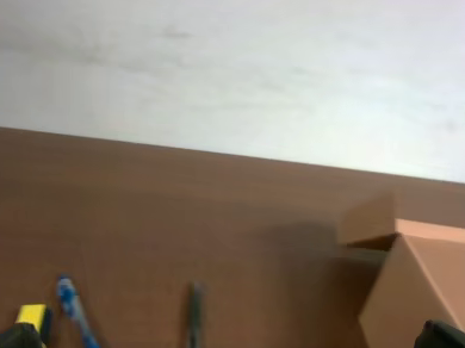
Suppose the grey pen at x=193, y=336 and the blue pen at x=67, y=292 switched positions. On which side of the blue pen at x=67, y=292 would the grey pen at x=193, y=336 then be, right or left?
left
If this photo were flipped top-to-bottom, on which side of centre would the blue pen at x=67, y=292 be: right or left?
left
